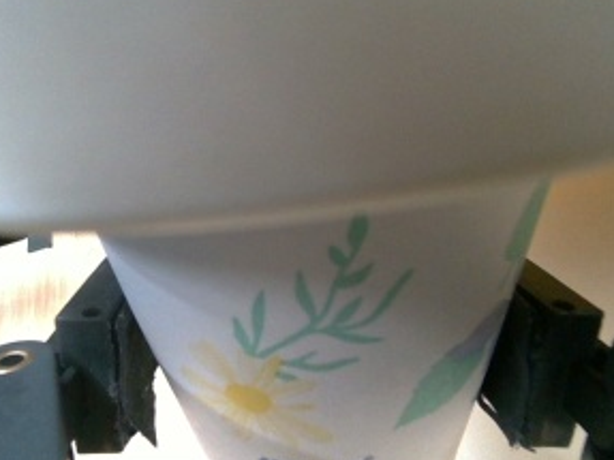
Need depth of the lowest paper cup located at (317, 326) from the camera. 0.055 meters
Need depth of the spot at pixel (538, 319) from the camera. 0.076 meters
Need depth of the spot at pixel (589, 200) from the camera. 0.359 meters
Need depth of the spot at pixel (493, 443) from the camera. 0.194 meters
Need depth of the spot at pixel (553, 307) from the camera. 0.075 meters
